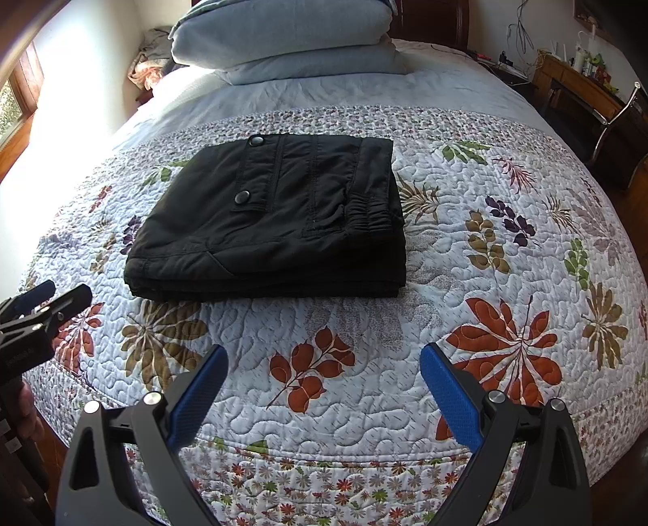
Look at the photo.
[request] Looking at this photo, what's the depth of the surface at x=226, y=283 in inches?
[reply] About 8.5 inches.
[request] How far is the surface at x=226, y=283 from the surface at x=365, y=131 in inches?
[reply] About 15.2 inches.
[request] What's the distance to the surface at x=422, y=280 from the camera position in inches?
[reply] About 9.7 inches.
